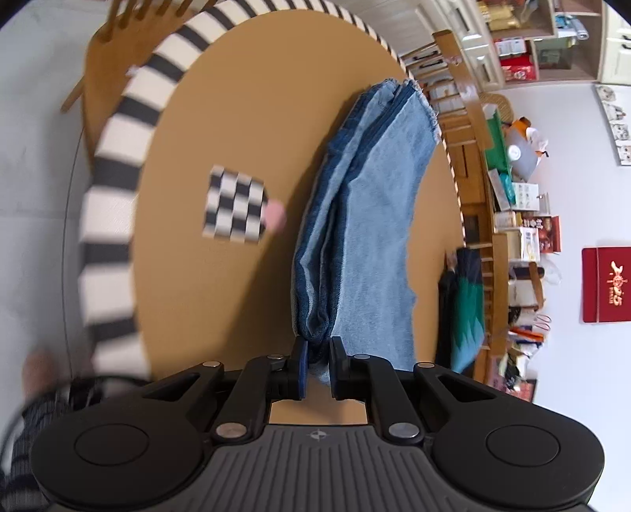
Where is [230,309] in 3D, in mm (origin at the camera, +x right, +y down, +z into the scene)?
(-60, 24, 192)

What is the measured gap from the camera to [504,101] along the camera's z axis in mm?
1173

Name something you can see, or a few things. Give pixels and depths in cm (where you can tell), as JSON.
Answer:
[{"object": "frayed hem", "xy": [430, 114]}, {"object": "round tan table", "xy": [221, 130], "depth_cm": 18.2}]

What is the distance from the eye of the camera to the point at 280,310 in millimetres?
227

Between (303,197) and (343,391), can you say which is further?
(303,197)

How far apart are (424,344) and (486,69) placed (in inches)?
56.11

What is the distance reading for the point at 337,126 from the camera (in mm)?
290

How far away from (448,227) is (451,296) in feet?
0.55

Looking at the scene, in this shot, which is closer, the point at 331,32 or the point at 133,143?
the point at 133,143

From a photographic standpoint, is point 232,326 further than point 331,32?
No

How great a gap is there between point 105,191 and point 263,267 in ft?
0.41

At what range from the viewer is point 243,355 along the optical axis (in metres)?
0.20

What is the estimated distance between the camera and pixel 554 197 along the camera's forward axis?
1064 millimetres

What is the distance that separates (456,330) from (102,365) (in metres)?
0.59

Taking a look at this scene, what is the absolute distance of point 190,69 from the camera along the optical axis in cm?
15.4

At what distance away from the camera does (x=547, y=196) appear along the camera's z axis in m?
1.01

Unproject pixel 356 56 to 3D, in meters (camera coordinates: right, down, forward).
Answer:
(0.051, -0.310, 0.334)

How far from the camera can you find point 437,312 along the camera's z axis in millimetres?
552
